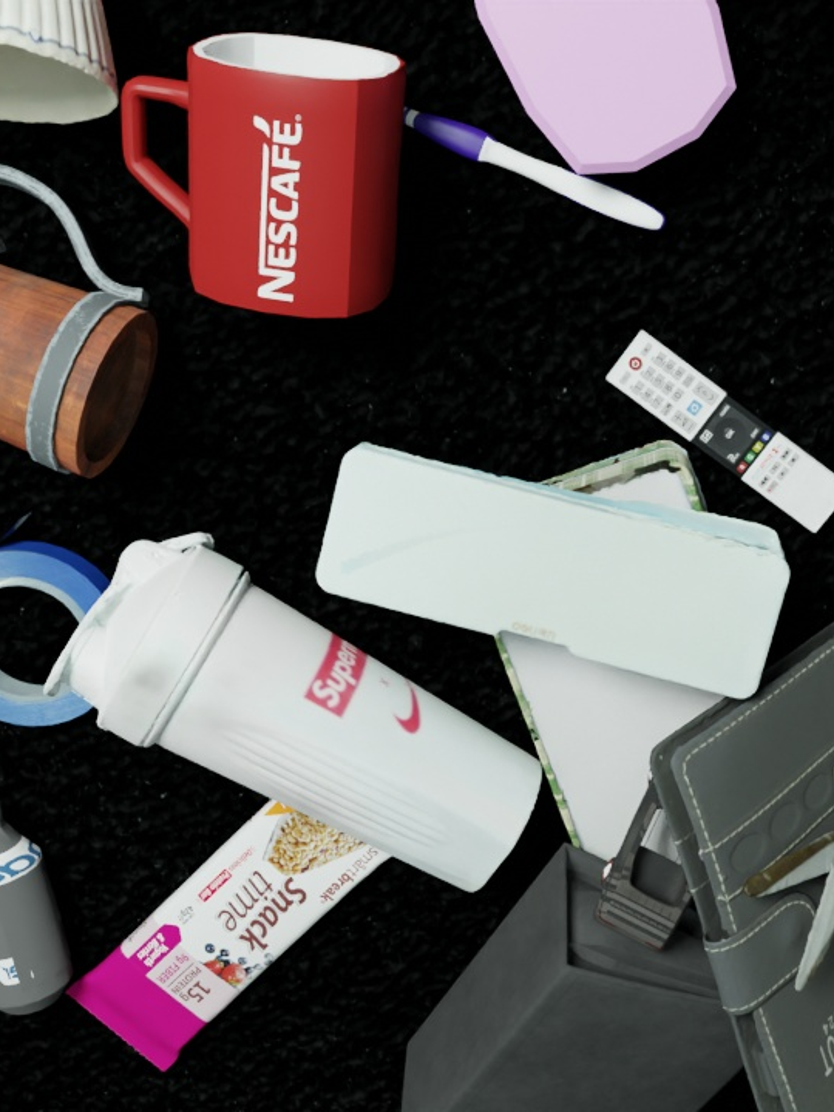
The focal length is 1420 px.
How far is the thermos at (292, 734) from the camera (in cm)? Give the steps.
Edge pixels: (95, 599), (499, 868)
Actual size across the line of sight ≈ 22.9 cm
Size in pixels = √((499 − 95)² + (868 − 599)²) = 485 px
Distance = focal length × actual size / size in pixels = 1420 × 22.9 / 485 = 67.0 cm
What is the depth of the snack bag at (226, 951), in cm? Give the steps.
Edge pixels: (111, 1031), (326, 824)
Actual size across the line of sight ≈ 15.5 cm
Size in pixels = √((326 − 111)² + (1031 − 824)²) = 298 px
Distance = focal length × actual size / size in pixels = 1420 × 15.5 / 298 = 73.9 cm
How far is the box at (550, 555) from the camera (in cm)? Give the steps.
Edge pixels: (329, 507), (776, 620)
Actual size across the line of sight ≈ 20.0 cm
Size in pixels = √((776 − 329)² + (620 − 507)²) = 461 px
Distance = focal length × actual size / size in pixels = 1420 × 20.0 / 461 = 61.6 cm
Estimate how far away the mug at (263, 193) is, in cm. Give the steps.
Edge pixels: (271, 33), (271, 314)
Actual size across the line of sight ≈ 11.8 cm
Size in pixels = 314 − 33 = 281 px
Distance = focal length × actual size / size in pixels = 1420 × 11.8 / 281 = 59.6 cm
